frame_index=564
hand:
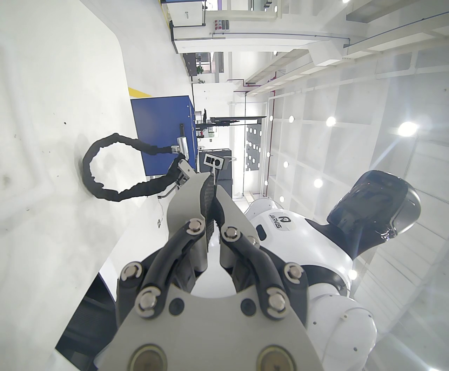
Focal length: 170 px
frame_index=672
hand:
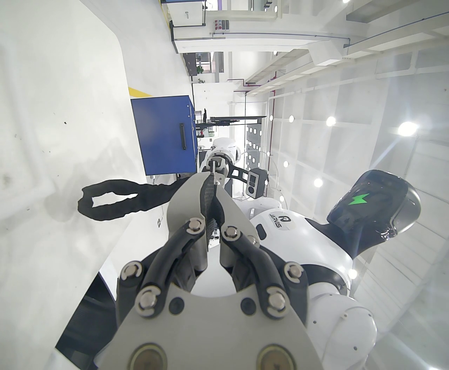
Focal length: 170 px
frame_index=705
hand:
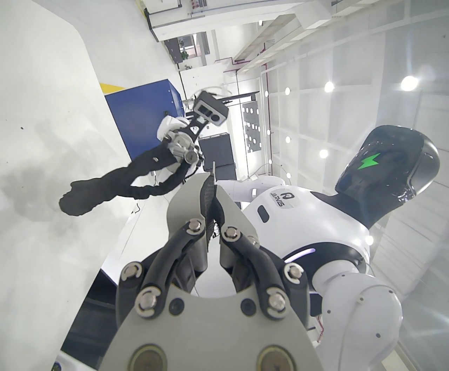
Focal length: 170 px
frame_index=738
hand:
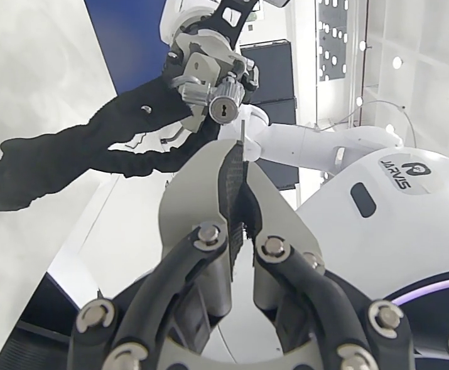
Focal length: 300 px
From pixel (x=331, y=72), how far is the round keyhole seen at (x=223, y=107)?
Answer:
268.8in
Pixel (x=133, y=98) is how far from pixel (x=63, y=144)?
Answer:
3.2in
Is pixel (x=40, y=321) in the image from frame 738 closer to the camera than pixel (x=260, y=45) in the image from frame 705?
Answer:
yes
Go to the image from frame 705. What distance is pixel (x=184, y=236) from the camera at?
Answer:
3.4in
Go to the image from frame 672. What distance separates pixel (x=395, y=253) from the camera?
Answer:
116.9in
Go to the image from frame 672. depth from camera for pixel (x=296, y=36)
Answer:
149.9in
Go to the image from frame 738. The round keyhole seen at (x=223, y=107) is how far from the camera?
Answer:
7.5in
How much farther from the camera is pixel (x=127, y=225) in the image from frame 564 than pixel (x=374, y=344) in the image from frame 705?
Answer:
13.1in
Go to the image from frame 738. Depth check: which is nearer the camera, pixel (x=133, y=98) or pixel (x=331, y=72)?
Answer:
pixel (x=133, y=98)
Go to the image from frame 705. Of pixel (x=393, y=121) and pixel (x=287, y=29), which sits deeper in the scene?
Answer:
pixel (x=287, y=29)
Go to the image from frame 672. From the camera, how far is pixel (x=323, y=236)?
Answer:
17.8in
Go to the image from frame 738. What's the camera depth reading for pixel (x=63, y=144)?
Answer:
10.5in
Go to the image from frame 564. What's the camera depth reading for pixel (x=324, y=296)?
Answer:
13.4in
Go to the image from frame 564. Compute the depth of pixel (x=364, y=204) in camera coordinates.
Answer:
18.0in
